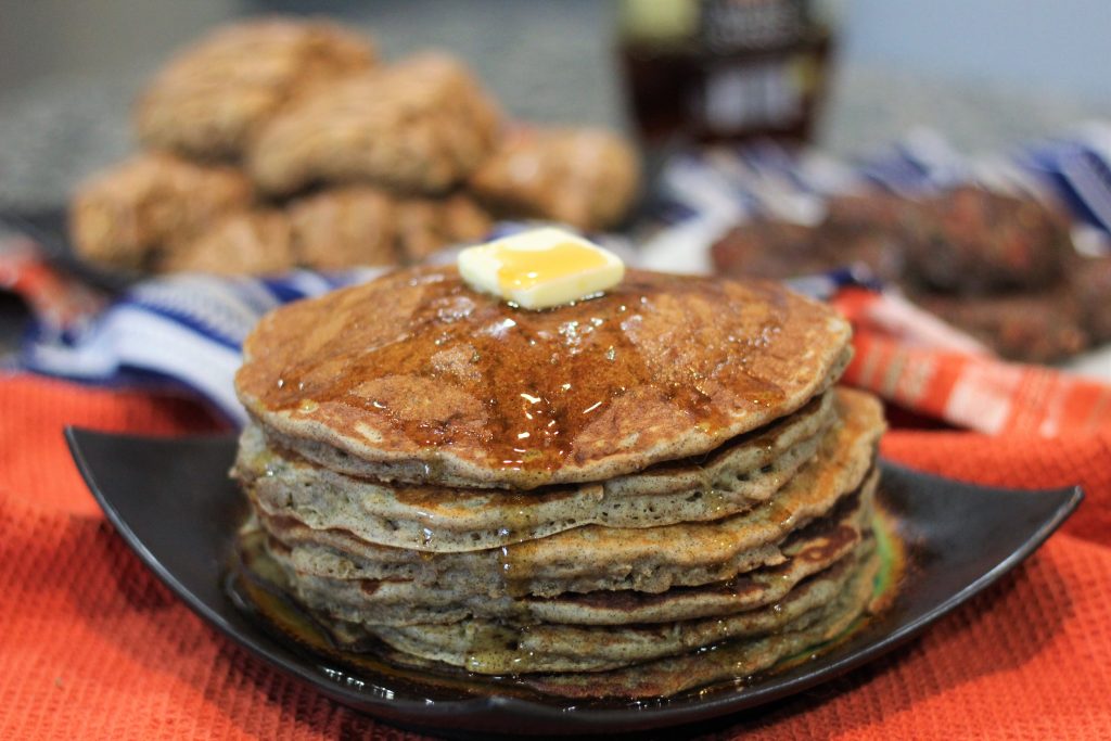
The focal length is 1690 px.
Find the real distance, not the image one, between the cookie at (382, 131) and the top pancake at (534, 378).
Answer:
259 millimetres
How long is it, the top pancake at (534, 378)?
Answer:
108 millimetres
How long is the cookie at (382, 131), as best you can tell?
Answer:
83 millimetres
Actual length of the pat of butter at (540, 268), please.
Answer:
31 millimetres
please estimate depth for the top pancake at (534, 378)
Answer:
298 millimetres
